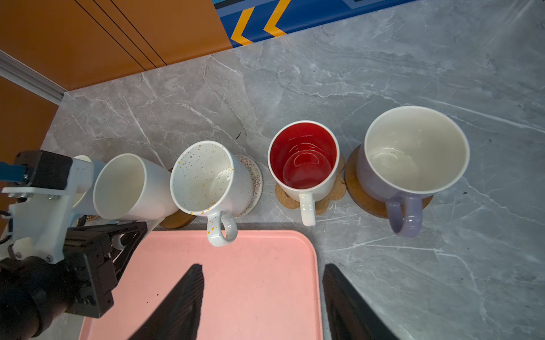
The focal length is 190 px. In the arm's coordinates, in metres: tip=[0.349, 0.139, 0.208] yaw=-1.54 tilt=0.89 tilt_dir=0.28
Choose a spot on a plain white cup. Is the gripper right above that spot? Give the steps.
Plain white cup: at (130, 188)
Where the gripper would land: (303, 255)
Gap right in the image ≈ -0.251 m
Gap up in the image ≈ 0.091 m
Image right, in the arm's axes = (cos(yaw), sin(yaw)) = (cos(-1.54), sin(-1.54)) = (0.031, -1.000)
Image up, in the arm's axes = (-sin(yaw), cos(yaw)) = (1.000, 0.031)
Move = gap right · image right + gap up · image up = -0.251 · (0.031, -1.000) + 0.091 · (1.000, 0.031) = (0.083, 0.254) m
Goal = tip + move = (0.349, 0.139) + (0.083, 0.254) = (0.432, 0.393) m
Distance to move = √(0.083² + 0.254²) = 0.267 m
Lined up (within 0.02 m)? 0.267 ≥ 0.02, so no
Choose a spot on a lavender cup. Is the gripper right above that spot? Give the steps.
Lavender cup: at (413, 153)
Where the gripper would land: (303, 255)
Gap right in the image ≈ 0.152 m
Gap up in the image ≈ 0.115 m
Image right, in the arm's axes = (cos(yaw), sin(yaw)) = (cos(-1.54), sin(-1.54)) = (0.031, -1.000)
Image up, in the arm's axes = (-sin(yaw), cos(yaw)) = (1.000, 0.031)
Move = gap right · image right + gap up · image up = 0.152 · (0.031, -1.000) + 0.115 · (1.000, 0.031) = (0.120, -0.148) m
Goal = tip + move = (0.349, 0.139) + (0.120, -0.148) = (0.469, -0.009) m
Distance to move = √(0.120² + (-0.148)²) = 0.191 m
Lined up (within 0.02 m)? 0.191 ≥ 0.02, so no
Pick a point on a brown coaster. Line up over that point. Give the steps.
Brown coaster: at (353, 182)
Where the gripper would land: (303, 255)
Gap right in the image ≈ 0.079 m
Gap up in the image ≈ 0.091 m
Image right, in the arm's axes = (cos(yaw), sin(yaw)) = (cos(-1.54), sin(-1.54)) = (0.031, -1.000)
Image up, in the arm's axes = (-sin(yaw), cos(yaw)) = (1.000, 0.031)
Move = gap right · image right + gap up · image up = 0.079 · (0.031, -1.000) + 0.091 · (1.000, 0.031) = (0.093, -0.076) m
Goal = tip + move = (0.349, 0.139) + (0.093, -0.076) = (0.442, 0.063) m
Distance to move = √(0.093² + (-0.076)²) = 0.120 m
Lined up to begin with (within 0.02 m)? 0.120 ≥ 0.02, so no
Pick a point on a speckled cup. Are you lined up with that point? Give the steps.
Speckled cup: at (206, 176)
Where the gripper would land: (303, 255)
Gap right in the image ≈ -0.145 m
Gap up in the image ≈ 0.112 m
Image right, in the arm's axes = (cos(yaw), sin(yaw)) = (cos(-1.54), sin(-1.54)) = (0.031, -1.000)
Image up, in the arm's axes = (-sin(yaw), cos(yaw)) = (1.000, 0.031)
Move = gap right · image right + gap up · image up = -0.145 · (0.031, -1.000) + 0.112 · (1.000, 0.031) = (0.108, 0.148) m
Goal = tip + move = (0.349, 0.139) + (0.108, 0.148) = (0.457, 0.287) m
Distance to move = √(0.108² + 0.148²) = 0.183 m
Lined up (within 0.02 m)? 0.183 ≥ 0.02, so no
